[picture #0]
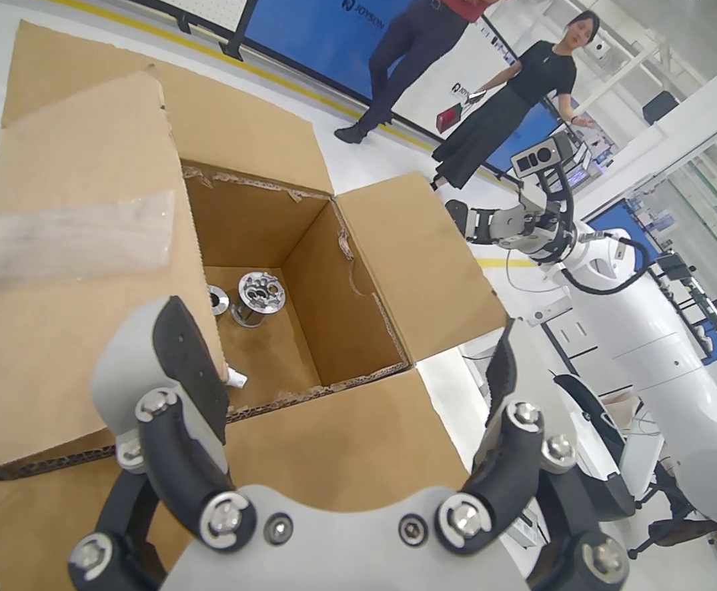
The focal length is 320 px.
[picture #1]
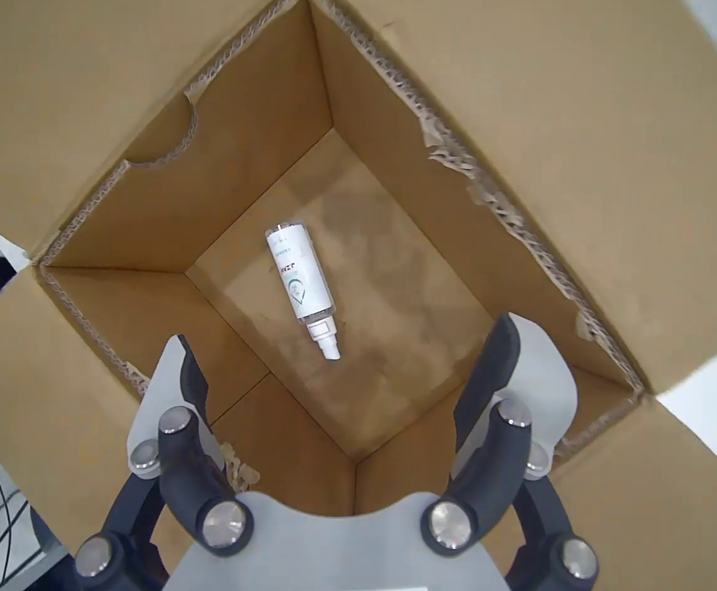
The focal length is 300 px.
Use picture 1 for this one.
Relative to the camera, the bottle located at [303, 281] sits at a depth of 0.28 m.
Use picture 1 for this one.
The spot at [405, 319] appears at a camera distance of 0.31 m.
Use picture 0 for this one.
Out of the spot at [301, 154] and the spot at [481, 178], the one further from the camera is the spot at [481, 178].
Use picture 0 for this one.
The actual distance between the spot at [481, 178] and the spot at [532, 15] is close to 2.86 m.
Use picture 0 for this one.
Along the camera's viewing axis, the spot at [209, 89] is 0.33 m out.
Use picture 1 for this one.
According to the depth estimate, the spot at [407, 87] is 0.16 m from the camera.
